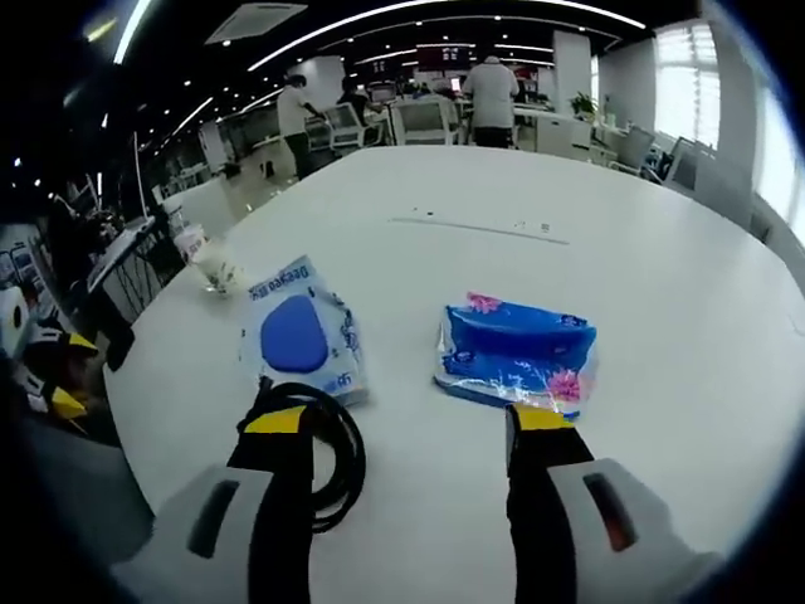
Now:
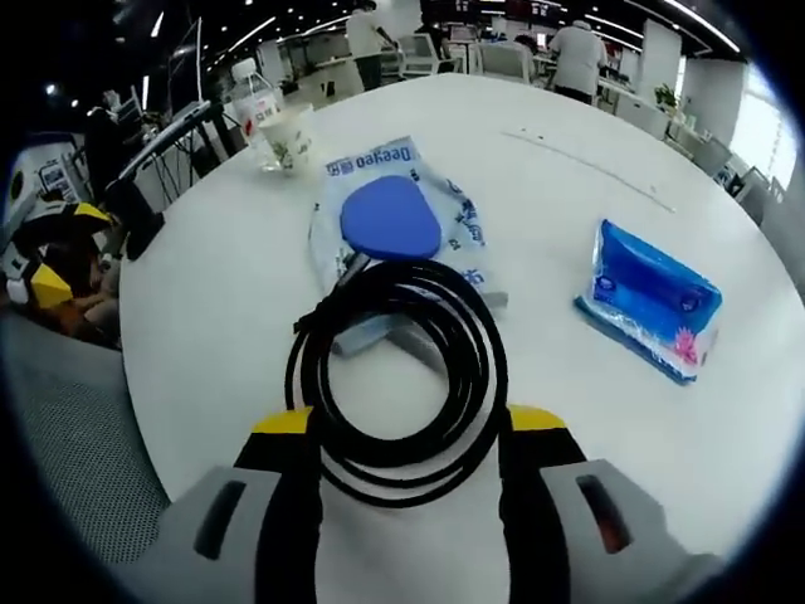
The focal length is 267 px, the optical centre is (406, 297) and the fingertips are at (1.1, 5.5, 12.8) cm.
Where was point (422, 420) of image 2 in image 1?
[324, 480]
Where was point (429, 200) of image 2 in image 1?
[320, 316]
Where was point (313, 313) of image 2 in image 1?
[244, 420]
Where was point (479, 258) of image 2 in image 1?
[350, 363]
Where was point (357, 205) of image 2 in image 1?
[271, 328]
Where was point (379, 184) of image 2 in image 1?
[285, 305]
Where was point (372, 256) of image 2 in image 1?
[280, 372]
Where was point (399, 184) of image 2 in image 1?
[299, 303]
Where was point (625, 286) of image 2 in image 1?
[483, 353]
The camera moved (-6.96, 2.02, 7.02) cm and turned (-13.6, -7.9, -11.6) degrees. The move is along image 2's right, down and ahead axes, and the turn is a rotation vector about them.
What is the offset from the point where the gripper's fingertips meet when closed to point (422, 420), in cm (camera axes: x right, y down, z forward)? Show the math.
Match in image 1: (324, 480)
Lens distortion: too large to triangulate
Estimated depth ≈ 12.8 cm
Right of the camera ≈ 0.8 cm
Down from the camera ≈ 6.4 cm
From the fingertips = (right, down, depth) - fingertips = (0.8, 6.4, 12.8) - (1.1, 5.5, 12.8) = (-0.3, 0.9, 0.0) cm
Between the fingers? yes
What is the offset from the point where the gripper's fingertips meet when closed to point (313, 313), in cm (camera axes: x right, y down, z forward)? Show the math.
Match in image 1: (244, 420)
Lens distortion: too large to triangulate
Estimated depth ≈ 14.1 cm
Right of the camera ≈ -5.1 cm
Down from the camera ≈ 0.9 cm
From the fingertips = (right, down, depth) - fingertips = (-5.1, 0.9, 14.1) - (1.1, 5.5, 12.8) = (-6.2, -4.6, 1.3) cm
Between the fingers? no
